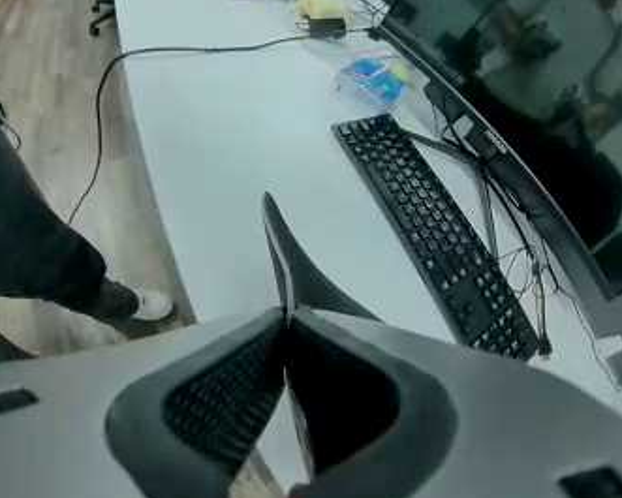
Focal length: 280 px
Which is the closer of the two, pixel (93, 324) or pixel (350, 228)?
Pixel (350, 228)
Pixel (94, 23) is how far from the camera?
Around 98.0 centimetres
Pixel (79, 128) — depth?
Around 90.0 centimetres
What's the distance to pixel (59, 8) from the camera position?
Around 98.2 centimetres
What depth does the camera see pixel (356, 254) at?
Around 34.0 centimetres
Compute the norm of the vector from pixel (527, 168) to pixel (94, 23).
Around 196.6 centimetres
